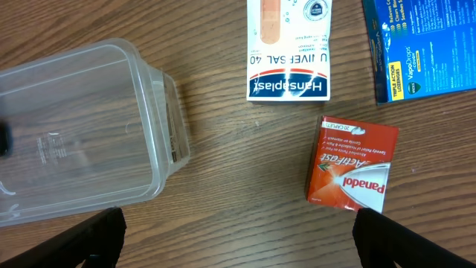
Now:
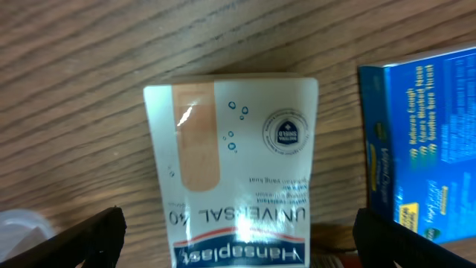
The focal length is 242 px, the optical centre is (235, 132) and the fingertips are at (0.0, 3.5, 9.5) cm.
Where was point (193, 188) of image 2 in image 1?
[265, 41]
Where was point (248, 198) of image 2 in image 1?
[294, 49]
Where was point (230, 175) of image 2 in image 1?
[285, 36]
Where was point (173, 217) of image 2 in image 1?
[252, 59]
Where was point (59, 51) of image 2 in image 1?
out of view
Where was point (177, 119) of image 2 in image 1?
[261, 4]
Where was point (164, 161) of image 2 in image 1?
[252, 26]
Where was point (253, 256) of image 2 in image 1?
[295, 88]
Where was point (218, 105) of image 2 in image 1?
out of view
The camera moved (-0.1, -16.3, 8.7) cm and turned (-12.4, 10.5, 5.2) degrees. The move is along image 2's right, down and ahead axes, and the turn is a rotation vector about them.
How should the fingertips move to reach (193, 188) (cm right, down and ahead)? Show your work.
Same point in image 1: (265, 41)
Lens distortion: small
With the camera's turn undone = (265, 41) rotated by (12.4, -10.5, -5.2) degrees = (209, -25)
Shift in y = -25 - 188 = -213 px
Pixels from centre = -25 - 132 = -157 px
Depth = (focal length * move down - pixels from centre * move ahead) / shift = (242 * (-16.3) - (-157) * 8.7) / (-213) = (-3944.6 - (-1365.9)) / (-213) = -2578.7 / (-213) = 12.1 cm
Right of the camera = (x - centre x) * depth / focal length = (193 - 235) * 12.1 / 242 = -2.1 cm
Down from the camera = (y - centre y) * depth / focal length = (188 - 132) * 12.1 / 242 = 2.8 cm
Offset = (right, down, depth) - fingertips = (-2.1, 2.8, 12.1) - (0.0, 3.5, 9.5) = (-2.1, -0.7, 2.6) cm
Between the fingers? no
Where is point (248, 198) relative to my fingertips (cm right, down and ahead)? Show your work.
Same point in image 1: (294, 49)
Lens distortion: small
With the camera's turn undone = (294, 49) rotated by (12.4, -10.5, -5.2) degrees = (241, -16)
Shift in y = -16 - 198 = -214 px
Pixels from centre = -16 - 132 = -148 px
Depth = (focal length * move down - pixels from centre * move ahead) / shift = (242 * (-16.3) - (-148) * 8.7) / (-214) = (-3944.6 - (-1287.6)) / (-214) = -2657 / (-214) = 12.4 cm
Right of the camera = (x - centre x) * depth / focal length = (248 - 235) * 12.4 / 242 = 0.7 cm
Down from the camera = (y - centre y) * depth / focal length = (198 - 132) * 12.4 / 242 = 3.4 cm
Offset = (right, down, depth) - fingertips = (0.7, 3.4, 12.4) - (0.0, 3.5, 9.5) = (0.7, -0.1, 2.9) cm
Between the fingers? no
